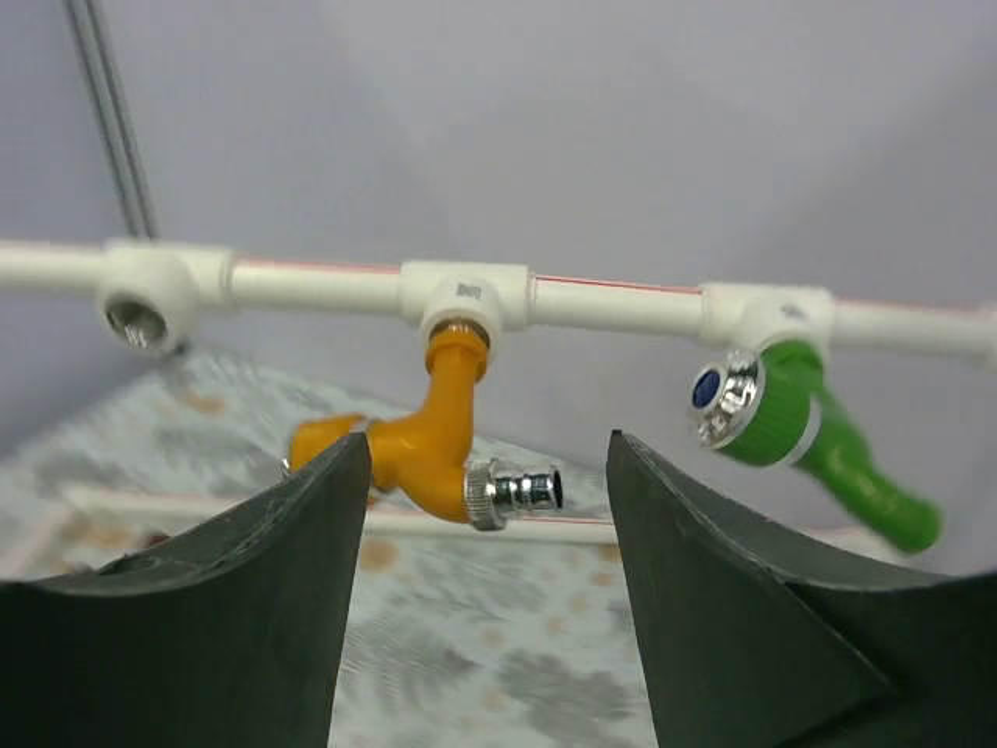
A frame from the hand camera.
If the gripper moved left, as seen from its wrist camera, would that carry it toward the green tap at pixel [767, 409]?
No
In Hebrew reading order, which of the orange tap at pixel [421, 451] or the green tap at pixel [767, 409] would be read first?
The green tap
